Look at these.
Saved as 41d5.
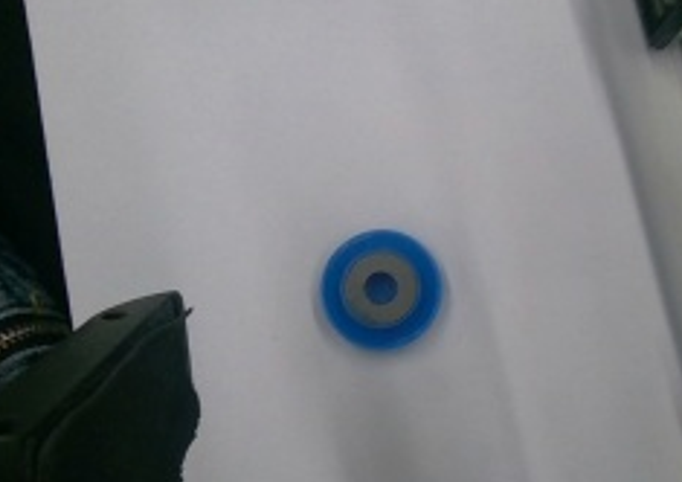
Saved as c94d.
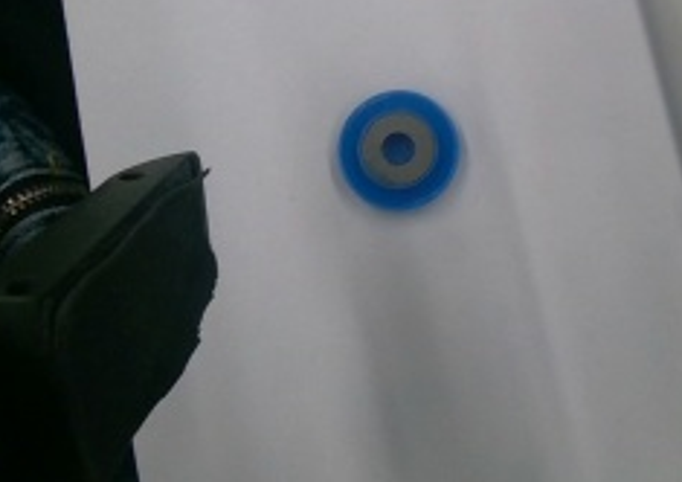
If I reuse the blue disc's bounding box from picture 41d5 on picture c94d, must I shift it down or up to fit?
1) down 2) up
2)
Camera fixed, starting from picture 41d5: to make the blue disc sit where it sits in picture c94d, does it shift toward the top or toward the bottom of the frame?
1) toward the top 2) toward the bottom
1)
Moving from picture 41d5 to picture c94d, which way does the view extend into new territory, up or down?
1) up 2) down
2)
